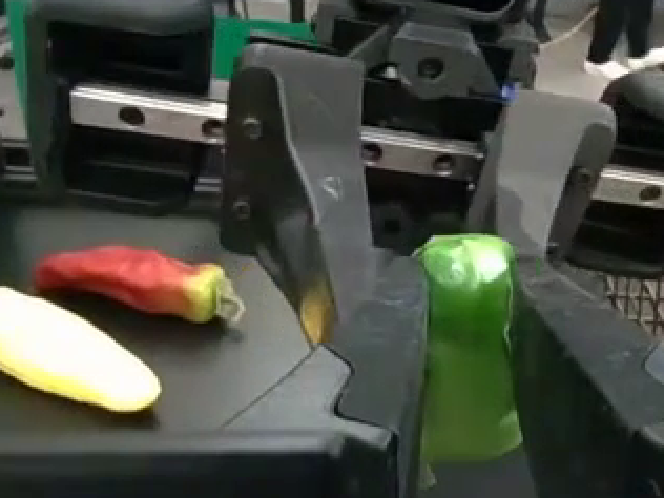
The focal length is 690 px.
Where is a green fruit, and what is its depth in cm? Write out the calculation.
Location: (471, 425)
Opposite edges: (465, 235), (472, 460)
Apparent size = sqrt((472 - 465)^2 + (460 - 235)^2) = 225 px
Actual size: about 3.4 cm
Depth = focal length * actual size / apparent size = 690 * 3.4 / 225 = 10.4 cm
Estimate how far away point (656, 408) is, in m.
0.061
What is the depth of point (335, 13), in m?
0.179
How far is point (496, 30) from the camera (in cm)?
18.5
